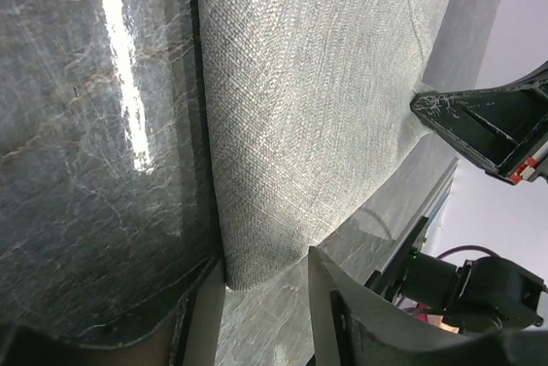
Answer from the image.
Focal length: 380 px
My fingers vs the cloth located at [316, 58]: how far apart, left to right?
Centering the tool tip on the cloth located at [316, 58] calls for a sideways translation of 2.2 centimeters right.

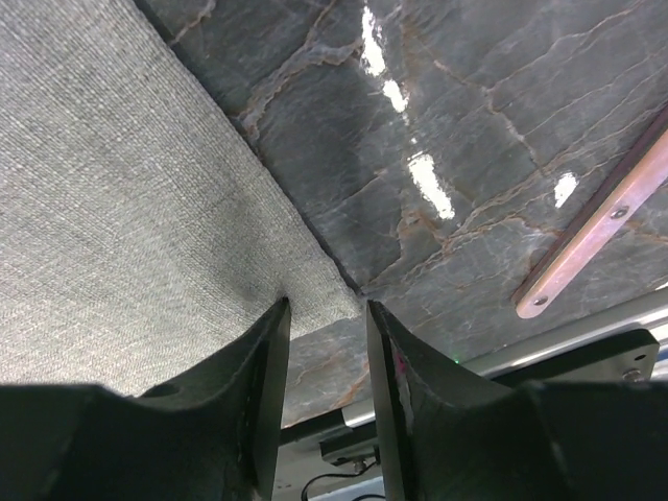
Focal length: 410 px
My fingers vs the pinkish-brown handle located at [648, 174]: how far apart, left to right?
Centering the tool tip on the pinkish-brown handle located at [648, 174] calls for a sideways translation of 9.8 centimeters right.

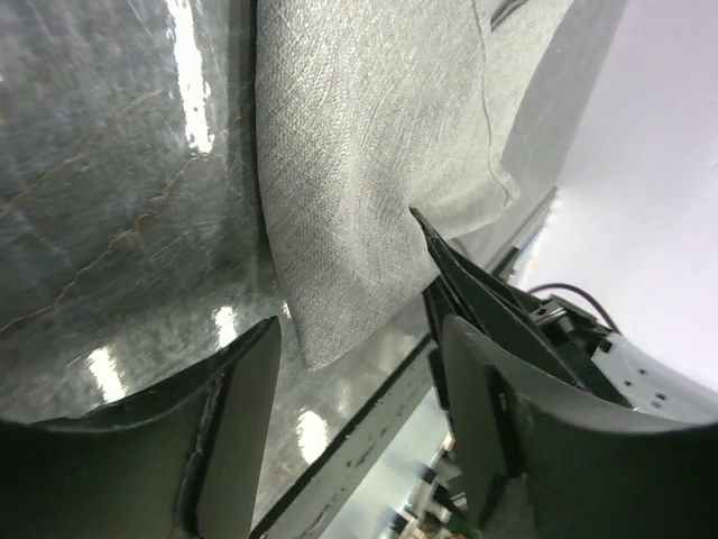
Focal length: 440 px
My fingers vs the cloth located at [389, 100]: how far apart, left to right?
Centering the tool tip on the cloth located at [389, 100] calls for a sideways translation of 1.2 centimeters right.

